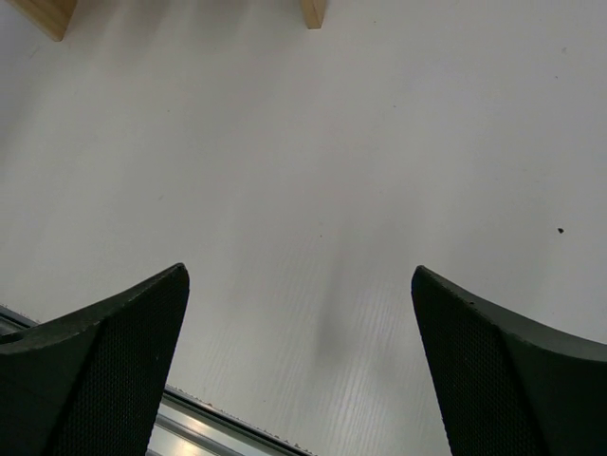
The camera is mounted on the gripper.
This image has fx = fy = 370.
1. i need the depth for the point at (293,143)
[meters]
0.371 m
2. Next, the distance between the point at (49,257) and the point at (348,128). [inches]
14.2 in
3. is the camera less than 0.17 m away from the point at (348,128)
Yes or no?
no
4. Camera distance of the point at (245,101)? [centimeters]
40.1 cm
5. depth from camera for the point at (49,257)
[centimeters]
41.7 cm
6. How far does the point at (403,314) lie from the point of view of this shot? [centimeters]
30.2 cm
